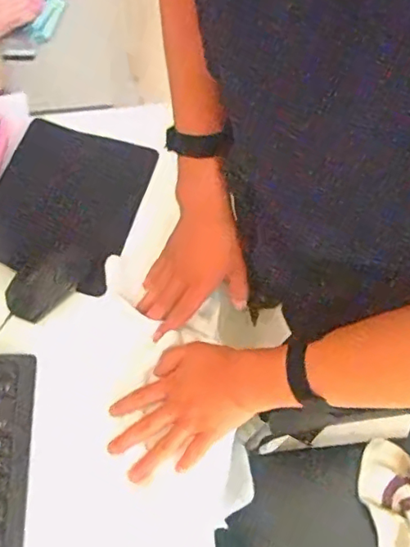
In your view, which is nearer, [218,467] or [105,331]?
[218,467]

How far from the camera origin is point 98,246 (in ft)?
2.168

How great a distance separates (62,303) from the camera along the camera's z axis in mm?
627

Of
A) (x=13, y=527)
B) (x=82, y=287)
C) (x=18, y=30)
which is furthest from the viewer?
(x=18, y=30)

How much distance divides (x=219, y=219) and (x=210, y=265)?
0.174ft

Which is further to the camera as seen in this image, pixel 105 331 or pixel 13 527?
pixel 105 331

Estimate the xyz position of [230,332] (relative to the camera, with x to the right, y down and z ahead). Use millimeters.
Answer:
(29, 73, 660)

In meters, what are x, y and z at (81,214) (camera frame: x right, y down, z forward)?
(-0.150, -0.068, 0.663)

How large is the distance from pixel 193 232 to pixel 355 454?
0.507 meters

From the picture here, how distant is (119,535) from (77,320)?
237mm

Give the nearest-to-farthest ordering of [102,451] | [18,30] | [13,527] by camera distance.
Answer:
1. [13,527]
2. [102,451]
3. [18,30]

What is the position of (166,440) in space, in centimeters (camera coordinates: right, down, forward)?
(-4.0, 17.0, 54.4)

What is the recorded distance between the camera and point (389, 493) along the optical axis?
80.2 cm

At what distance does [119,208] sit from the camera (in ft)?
2.208

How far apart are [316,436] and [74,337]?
1.454ft

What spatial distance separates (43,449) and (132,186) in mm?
325

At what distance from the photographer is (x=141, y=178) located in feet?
2.260

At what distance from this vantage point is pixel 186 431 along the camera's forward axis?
1.770 feet

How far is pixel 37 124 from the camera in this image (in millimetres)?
699

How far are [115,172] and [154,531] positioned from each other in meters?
0.414

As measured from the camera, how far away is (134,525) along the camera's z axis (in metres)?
0.549

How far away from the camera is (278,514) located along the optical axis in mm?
838
